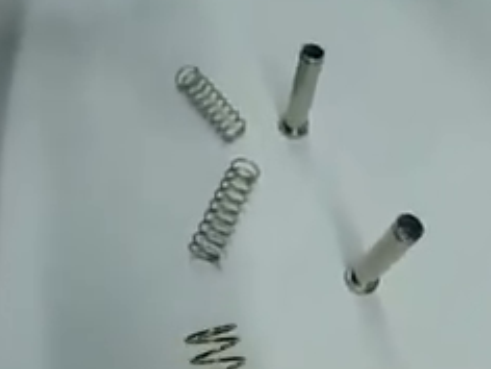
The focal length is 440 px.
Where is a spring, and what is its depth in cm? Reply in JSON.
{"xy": [219, 113], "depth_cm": 23.5}
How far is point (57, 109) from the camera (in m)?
0.243
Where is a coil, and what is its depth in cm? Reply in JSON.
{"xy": [219, 222], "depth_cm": 21.0}
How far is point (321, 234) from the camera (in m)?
0.213
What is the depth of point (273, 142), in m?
0.236
